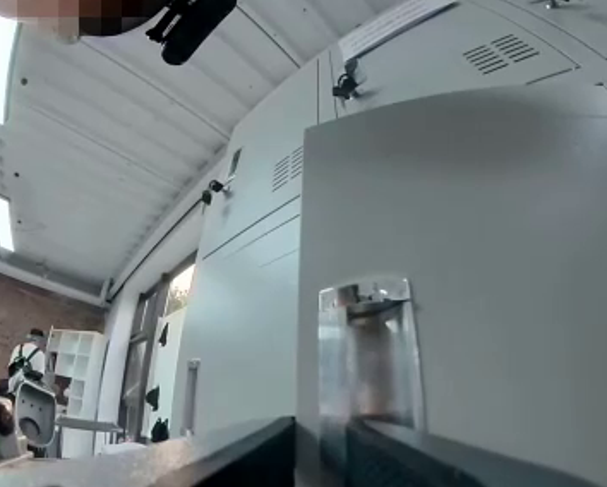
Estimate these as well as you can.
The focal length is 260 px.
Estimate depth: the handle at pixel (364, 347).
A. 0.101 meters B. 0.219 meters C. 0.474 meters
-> A. 0.101 meters
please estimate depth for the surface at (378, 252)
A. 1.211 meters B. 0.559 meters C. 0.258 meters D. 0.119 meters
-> D. 0.119 meters
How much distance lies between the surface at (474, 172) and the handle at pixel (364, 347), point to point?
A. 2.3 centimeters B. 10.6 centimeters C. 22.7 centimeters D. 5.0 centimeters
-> B. 10.6 centimeters
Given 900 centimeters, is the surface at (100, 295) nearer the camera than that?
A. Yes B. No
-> A. Yes
